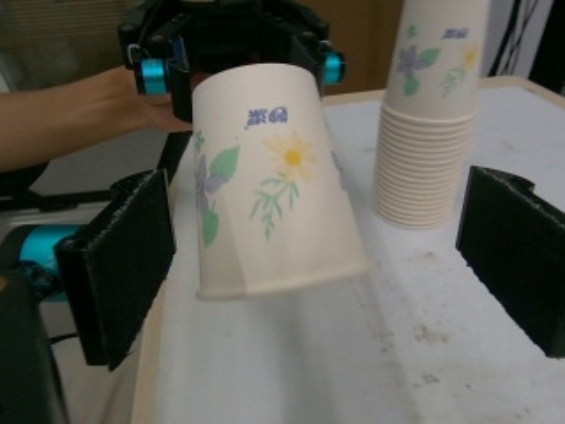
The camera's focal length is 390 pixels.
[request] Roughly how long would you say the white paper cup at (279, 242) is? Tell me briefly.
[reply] close to 8.0 centimeters
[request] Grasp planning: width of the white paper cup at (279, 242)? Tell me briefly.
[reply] 5.3 centimeters
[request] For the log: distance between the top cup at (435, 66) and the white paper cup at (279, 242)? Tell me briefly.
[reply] approx 19.7 centimeters
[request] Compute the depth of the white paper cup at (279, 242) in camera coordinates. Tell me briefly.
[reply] It's roughly 12.5 centimeters from the lens.
